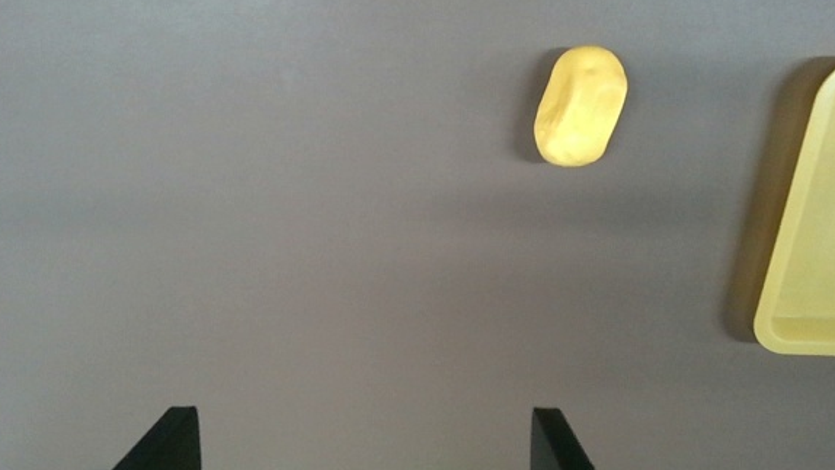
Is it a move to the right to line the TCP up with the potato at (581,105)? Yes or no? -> yes
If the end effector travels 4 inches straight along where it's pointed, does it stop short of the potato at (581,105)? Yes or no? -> yes
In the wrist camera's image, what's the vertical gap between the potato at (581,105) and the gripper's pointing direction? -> 5.2 inches up in the wrist view.
